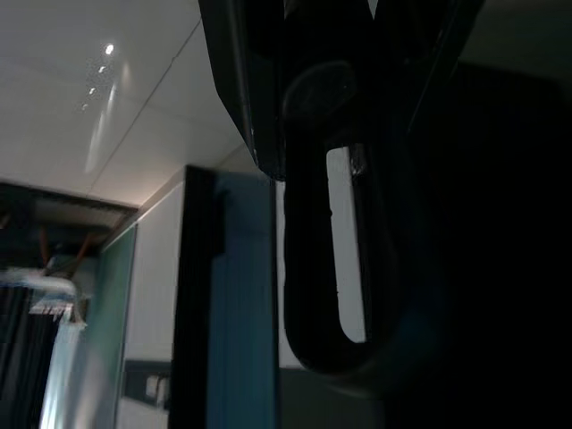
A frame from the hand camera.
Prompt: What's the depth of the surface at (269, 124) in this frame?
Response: 71 millimetres

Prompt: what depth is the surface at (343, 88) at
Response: 68 millimetres

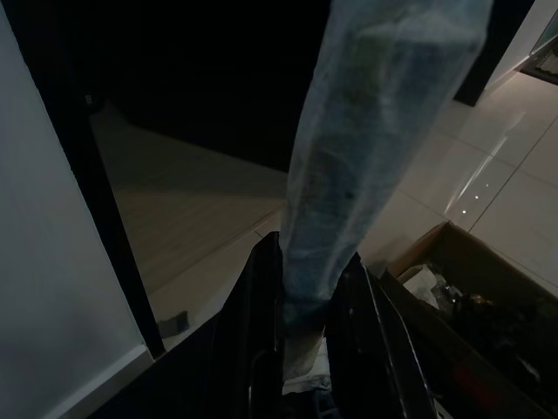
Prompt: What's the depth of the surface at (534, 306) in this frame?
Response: 734 millimetres

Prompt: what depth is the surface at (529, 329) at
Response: 741 millimetres

